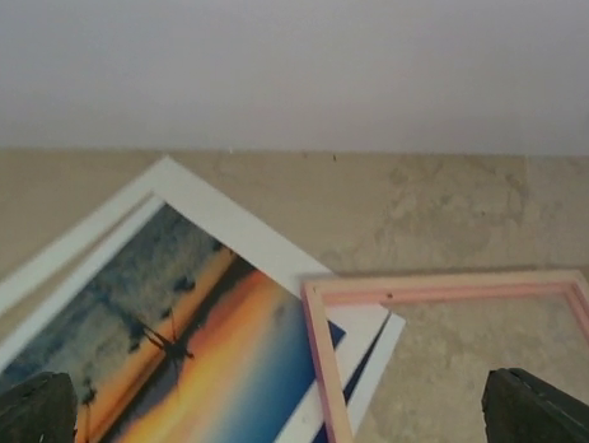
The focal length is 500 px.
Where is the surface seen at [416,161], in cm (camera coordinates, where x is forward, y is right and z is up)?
(66.1, 16.0, 7.9)

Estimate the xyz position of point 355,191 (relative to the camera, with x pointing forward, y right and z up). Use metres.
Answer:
(0.605, 0.073, 0.036)

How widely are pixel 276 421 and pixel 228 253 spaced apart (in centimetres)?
17.3

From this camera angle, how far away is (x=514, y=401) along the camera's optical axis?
89 mm

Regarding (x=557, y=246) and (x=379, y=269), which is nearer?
(x=379, y=269)

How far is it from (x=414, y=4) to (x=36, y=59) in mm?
361

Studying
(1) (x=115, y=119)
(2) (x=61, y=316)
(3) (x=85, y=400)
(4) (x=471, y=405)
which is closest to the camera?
(3) (x=85, y=400)

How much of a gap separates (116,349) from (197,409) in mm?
89

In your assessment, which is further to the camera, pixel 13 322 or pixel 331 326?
pixel 331 326

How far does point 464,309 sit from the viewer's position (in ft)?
1.773

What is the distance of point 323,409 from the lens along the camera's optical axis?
0.440 metres

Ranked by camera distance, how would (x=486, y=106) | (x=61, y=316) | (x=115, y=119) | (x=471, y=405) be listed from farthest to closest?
(x=486, y=106) > (x=115, y=119) > (x=471, y=405) > (x=61, y=316)

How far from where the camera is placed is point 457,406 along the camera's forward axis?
47.4 centimetres

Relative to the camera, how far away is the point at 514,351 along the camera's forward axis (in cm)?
52.5

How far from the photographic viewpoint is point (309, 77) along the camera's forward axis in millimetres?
532

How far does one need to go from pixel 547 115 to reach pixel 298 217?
0.366 m

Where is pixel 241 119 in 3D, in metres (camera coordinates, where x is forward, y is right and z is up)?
(0.562, -0.061, 0.116)

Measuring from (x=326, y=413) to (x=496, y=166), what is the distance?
17.03 inches

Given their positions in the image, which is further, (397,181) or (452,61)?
(397,181)

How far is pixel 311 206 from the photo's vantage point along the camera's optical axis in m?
0.575

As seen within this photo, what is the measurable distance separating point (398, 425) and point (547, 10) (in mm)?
439

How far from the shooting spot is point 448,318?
0.529 meters

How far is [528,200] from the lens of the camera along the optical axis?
0.665m
